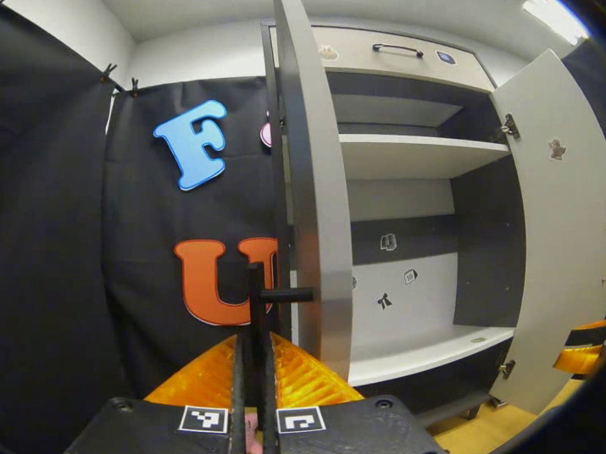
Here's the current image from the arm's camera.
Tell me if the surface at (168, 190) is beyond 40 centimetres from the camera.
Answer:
yes
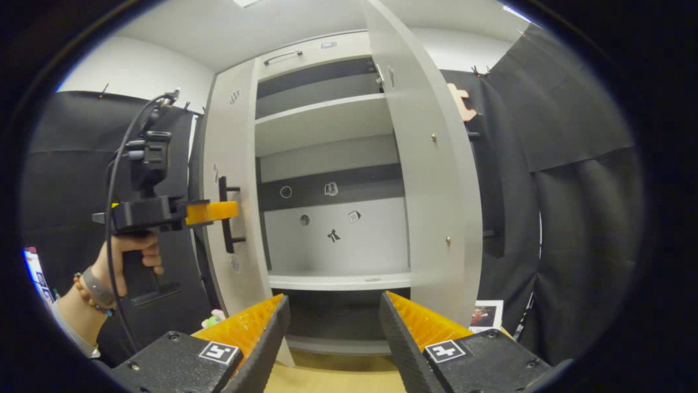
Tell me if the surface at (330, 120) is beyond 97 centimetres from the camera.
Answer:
no
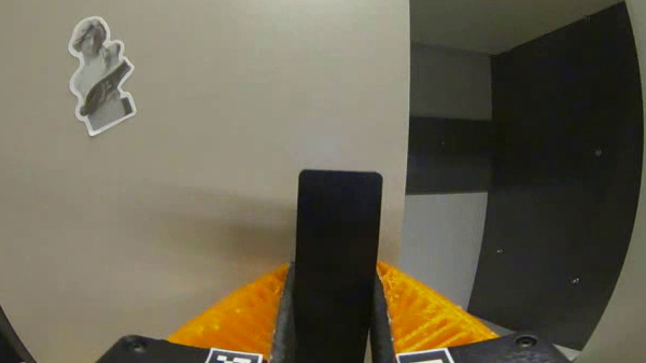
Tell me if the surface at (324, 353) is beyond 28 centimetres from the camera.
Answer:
no
